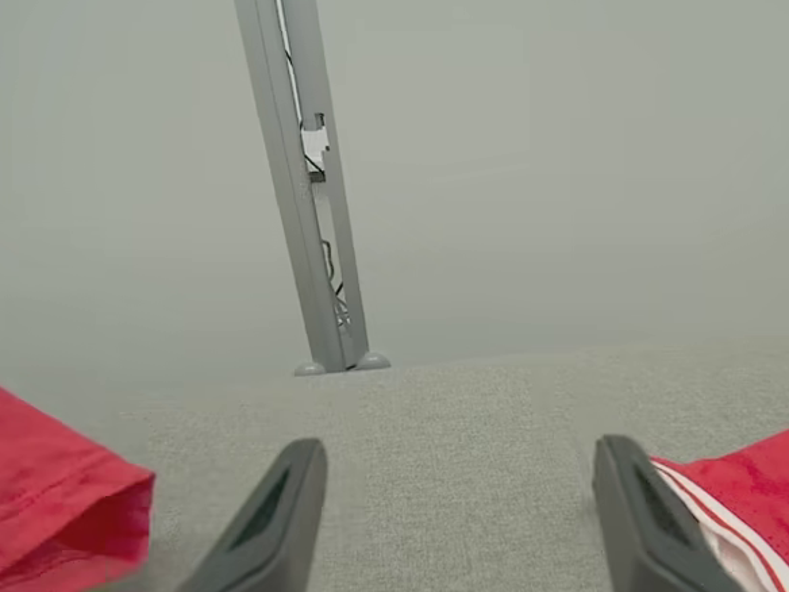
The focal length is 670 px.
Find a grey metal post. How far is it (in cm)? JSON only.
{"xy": [289, 130], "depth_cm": 67.6}
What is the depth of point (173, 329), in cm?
74.9
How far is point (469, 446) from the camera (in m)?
0.37
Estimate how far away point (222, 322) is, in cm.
74.9
